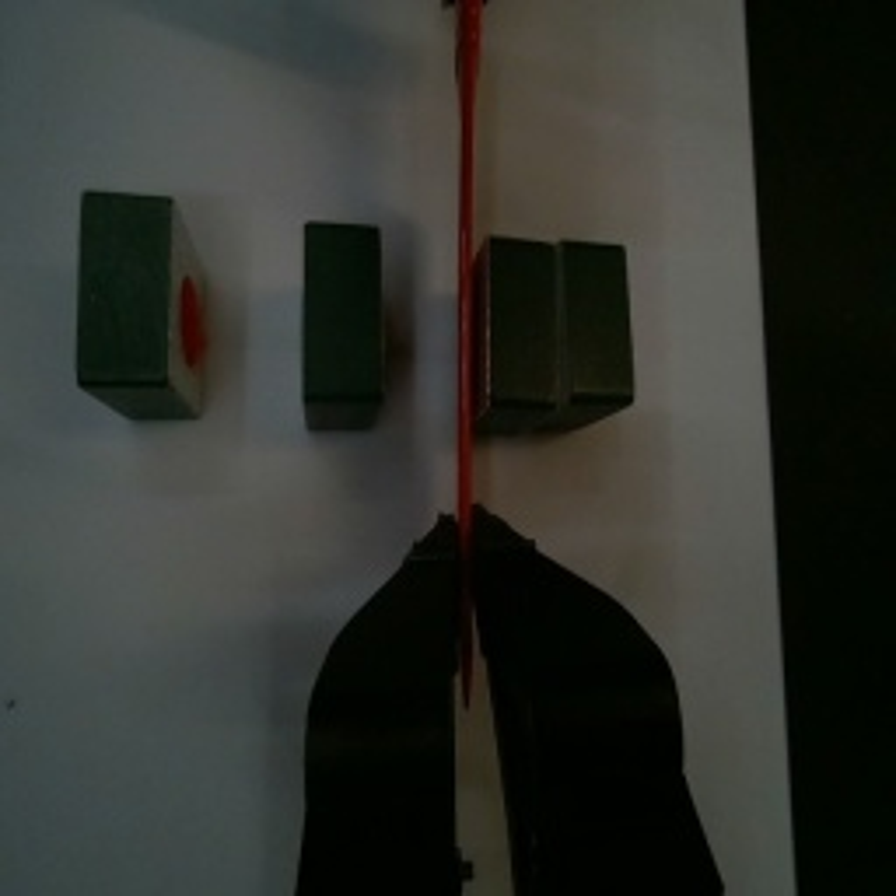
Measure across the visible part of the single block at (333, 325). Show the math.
Actual size ≈ 1.7 cm
Opposite edges: (306, 325), (383, 325)
Size in the image = 383 - 306 = 77 px
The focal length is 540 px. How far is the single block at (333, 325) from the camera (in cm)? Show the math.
Distance from the camera = focal length · actual size / size in the image = 540 · 1.7 / 77 = 11.9 cm
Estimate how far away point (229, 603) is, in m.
0.14
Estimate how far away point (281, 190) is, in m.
0.15
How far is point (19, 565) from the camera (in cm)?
13.3
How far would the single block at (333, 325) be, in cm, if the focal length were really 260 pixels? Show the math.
Distance from the camera = focal length · actual size / size in the image = 260 · 1.7 / 77 = 5.7 cm
